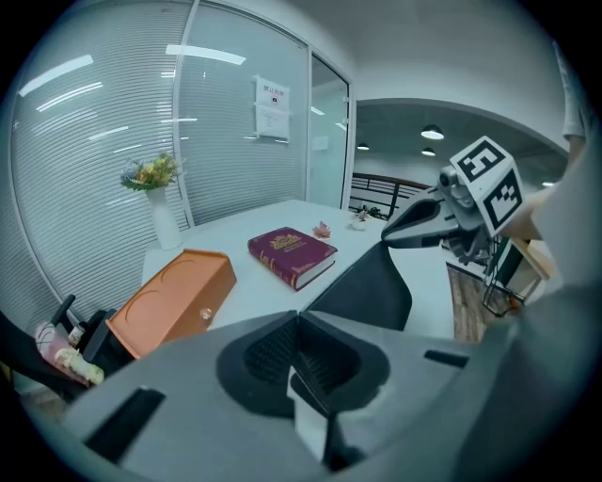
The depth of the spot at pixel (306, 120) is 112.2 cm.
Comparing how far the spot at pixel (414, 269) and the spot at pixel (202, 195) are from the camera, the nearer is the spot at pixel (414, 269).
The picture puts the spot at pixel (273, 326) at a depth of 7.8 cm.
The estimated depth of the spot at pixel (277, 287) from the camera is 31.3 cm.
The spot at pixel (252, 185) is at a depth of 101.0 cm.
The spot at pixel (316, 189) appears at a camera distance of 215.5 cm.
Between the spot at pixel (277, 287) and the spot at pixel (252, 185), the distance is 92.4 cm.
